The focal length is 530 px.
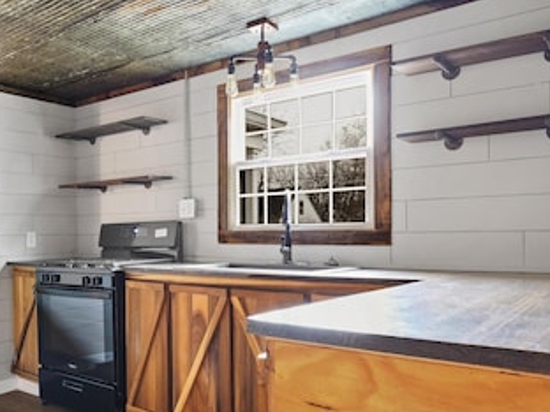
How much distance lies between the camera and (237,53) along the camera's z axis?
3.48 m

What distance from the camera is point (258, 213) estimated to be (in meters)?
3.49

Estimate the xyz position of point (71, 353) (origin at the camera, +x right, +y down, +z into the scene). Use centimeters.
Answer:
(-128, 93, 309)

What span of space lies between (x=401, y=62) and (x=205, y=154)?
1.38 m

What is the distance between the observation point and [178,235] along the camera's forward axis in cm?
361

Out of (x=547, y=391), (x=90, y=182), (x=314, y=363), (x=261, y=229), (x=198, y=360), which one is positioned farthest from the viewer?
(x=90, y=182)

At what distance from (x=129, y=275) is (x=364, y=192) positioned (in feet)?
4.66

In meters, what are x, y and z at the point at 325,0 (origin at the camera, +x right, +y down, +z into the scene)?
(0.22, -1.02, 2.83)

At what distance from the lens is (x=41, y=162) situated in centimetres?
396

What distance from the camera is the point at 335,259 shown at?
10.1 feet

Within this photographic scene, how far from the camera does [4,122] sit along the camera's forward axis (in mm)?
3711

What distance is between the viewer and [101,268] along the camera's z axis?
118 inches

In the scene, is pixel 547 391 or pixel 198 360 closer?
pixel 547 391

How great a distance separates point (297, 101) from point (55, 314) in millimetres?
2057

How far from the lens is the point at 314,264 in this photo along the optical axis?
301 cm

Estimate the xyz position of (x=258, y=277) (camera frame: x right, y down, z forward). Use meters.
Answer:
(-0.09, 0.34, 2.47)

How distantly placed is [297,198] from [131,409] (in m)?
1.62

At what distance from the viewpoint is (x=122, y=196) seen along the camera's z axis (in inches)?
157

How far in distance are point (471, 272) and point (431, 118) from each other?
79 centimetres

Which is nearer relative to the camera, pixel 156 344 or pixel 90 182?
pixel 156 344

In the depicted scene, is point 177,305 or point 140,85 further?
point 140,85

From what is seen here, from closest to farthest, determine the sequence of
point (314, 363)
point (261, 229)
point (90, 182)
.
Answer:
point (314, 363), point (261, 229), point (90, 182)

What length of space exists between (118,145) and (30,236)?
39.3 inches
